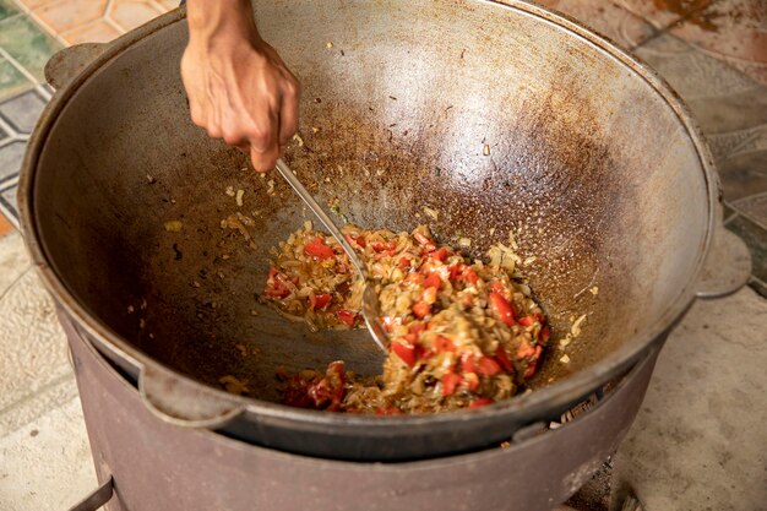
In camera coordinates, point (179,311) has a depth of 4.1 feet.
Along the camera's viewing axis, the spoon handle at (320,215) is 4.2 feet out.
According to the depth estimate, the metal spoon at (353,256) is 4.2 feet from the camera.
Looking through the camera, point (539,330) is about 4.1 feet away.
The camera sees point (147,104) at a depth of 4.1 feet.
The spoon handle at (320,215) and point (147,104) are 0.6 feet apart.
